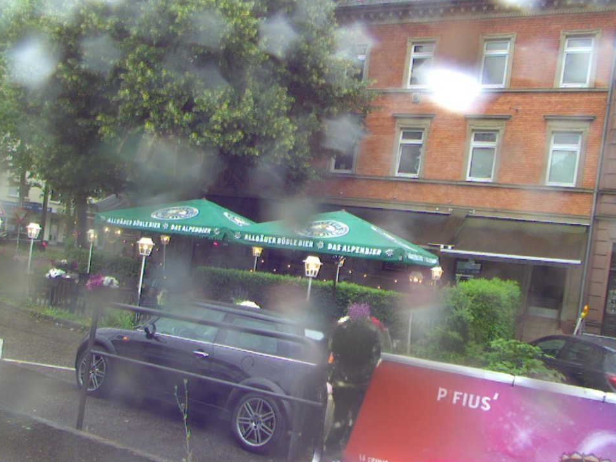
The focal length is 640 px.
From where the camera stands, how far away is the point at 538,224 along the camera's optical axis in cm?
2379

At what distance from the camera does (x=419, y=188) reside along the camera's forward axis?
84.9 feet

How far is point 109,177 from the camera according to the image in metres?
21.1

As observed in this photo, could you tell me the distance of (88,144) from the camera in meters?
21.3

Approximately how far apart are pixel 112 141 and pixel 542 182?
604 inches

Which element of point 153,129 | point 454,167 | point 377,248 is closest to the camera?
point 377,248

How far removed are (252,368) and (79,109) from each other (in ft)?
51.2

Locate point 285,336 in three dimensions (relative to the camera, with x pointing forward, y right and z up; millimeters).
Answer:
(6722, -255, -1084)

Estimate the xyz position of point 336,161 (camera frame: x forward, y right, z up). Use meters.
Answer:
(27.53, 1.15, 2.81)

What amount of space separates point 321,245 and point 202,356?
6.93 m

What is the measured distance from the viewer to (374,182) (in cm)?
2662

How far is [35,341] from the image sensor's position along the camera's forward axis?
1153 cm

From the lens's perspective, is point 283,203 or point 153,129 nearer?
point 153,129

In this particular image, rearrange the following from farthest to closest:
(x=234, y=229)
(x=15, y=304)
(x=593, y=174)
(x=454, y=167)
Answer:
(x=454, y=167)
(x=593, y=174)
(x=15, y=304)
(x=234, y=229)

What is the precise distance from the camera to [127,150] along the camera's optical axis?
61.6ft

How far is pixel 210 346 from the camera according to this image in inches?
270

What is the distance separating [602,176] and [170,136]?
1497cm

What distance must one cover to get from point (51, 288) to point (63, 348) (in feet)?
20.1

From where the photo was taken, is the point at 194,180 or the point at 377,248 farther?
the point at 194,180

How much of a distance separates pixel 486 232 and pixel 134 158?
41.9 ft

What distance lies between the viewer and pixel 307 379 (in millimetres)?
6560

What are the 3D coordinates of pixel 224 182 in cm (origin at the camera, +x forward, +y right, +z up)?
(2944, -393, 215)

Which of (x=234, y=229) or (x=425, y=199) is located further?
(x=425, y=199)
